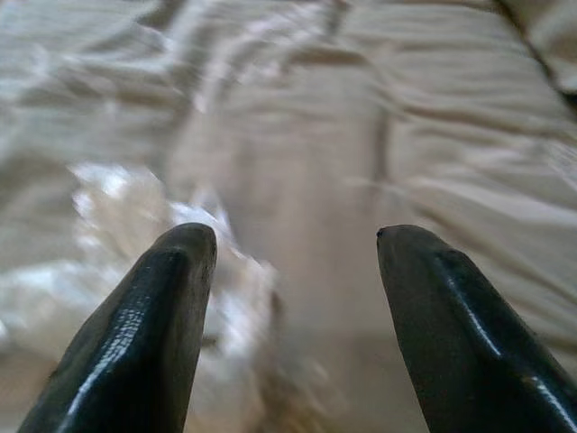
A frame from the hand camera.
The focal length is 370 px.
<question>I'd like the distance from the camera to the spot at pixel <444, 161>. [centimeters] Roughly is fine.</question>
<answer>23 cm.</answer>
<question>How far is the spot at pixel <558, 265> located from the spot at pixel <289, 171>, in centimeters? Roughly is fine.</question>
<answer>15 cm.</answer>
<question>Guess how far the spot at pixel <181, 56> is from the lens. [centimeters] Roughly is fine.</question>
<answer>26 cm.</answer>
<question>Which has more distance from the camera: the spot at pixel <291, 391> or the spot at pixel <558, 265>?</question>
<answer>The spot at pixel <558, 265>.</answer>
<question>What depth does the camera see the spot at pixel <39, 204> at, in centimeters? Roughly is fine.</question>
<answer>19 cm.</answer>
